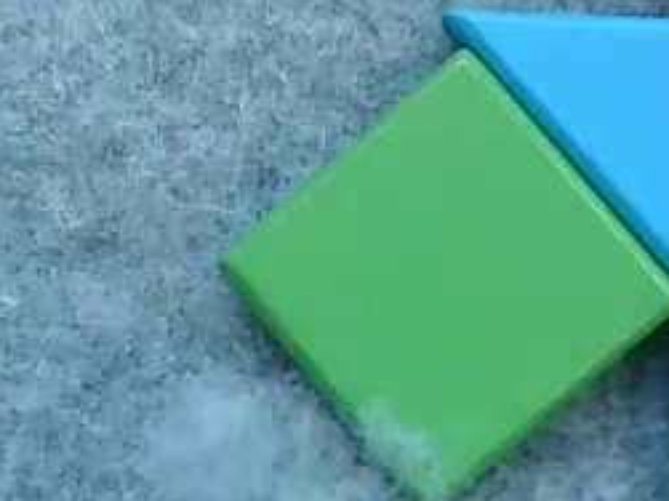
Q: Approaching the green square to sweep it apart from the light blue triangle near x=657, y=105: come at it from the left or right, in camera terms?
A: right
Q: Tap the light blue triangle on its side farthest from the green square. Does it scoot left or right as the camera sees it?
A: left
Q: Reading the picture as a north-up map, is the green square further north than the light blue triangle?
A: no
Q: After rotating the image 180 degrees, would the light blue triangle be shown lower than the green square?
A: yes
